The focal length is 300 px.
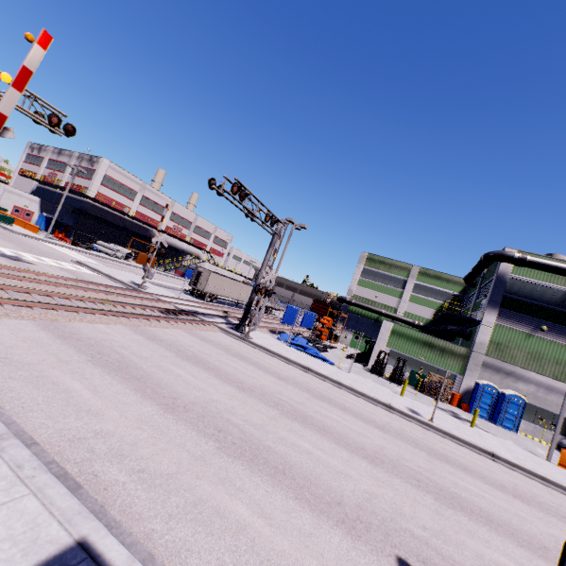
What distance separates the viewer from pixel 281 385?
13732 mm

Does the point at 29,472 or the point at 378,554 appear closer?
the point at 29,472

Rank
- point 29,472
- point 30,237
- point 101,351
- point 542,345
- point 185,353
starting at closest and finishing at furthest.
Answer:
point 29,472
point 101,351
point 185,353
point 542,345
point 30,237

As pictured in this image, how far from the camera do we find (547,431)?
24256mm

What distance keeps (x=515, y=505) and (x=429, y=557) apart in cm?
666

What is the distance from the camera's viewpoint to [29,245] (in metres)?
29.3

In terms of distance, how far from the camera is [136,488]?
5.09m

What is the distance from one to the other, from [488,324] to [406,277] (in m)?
19.2

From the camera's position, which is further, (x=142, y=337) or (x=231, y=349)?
(x=231, y=349)

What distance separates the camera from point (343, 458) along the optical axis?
29.0ft

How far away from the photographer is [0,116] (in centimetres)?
715

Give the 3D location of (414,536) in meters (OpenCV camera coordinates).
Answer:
(2.79, 5.37, 6.47)

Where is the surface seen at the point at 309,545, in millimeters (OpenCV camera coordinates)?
(452, 4439, 5192)

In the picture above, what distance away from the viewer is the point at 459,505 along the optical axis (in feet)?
28.1

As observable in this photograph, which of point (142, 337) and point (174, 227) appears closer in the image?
point (142, 337)

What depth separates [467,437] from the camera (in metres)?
15.9

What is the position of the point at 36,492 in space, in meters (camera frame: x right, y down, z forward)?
(-3.20, 2.72, 4.04)

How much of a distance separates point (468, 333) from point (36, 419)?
34068 millimetres

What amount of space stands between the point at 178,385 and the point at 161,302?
14.7 metres

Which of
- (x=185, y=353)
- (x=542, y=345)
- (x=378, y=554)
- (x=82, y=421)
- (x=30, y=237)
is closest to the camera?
(x=378, y=554)

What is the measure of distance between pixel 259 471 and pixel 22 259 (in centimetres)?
2306

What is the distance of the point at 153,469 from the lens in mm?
5656

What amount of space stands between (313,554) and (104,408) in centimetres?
519
